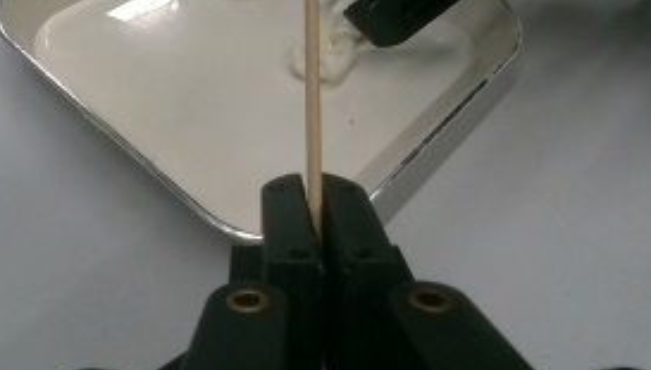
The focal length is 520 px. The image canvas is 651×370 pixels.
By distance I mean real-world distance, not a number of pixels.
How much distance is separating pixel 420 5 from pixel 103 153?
11.9 cm

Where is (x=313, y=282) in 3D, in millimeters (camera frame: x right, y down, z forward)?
(-2, 14, 75)

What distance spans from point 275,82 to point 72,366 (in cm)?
11.5

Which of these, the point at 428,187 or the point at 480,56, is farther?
the point at 480,56

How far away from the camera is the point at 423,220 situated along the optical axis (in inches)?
6.62

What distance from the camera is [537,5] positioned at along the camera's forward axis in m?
0.245

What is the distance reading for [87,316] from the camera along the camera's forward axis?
0.131 m

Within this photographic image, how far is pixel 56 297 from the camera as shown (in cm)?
13.2

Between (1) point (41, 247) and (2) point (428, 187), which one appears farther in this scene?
(2) point (428, 187)

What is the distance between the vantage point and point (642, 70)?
0.751ft

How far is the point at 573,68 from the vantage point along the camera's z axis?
22.4 cm

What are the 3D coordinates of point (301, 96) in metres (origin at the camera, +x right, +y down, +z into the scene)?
(-0.009, -0.032, 0.186)

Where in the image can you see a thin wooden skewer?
(313, 46)

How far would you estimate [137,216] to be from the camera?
0.150 m

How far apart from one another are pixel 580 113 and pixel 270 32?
121mm

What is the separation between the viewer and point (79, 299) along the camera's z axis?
0.436 ft

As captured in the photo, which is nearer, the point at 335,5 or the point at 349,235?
the point at 349,235

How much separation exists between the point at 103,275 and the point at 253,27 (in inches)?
4.50
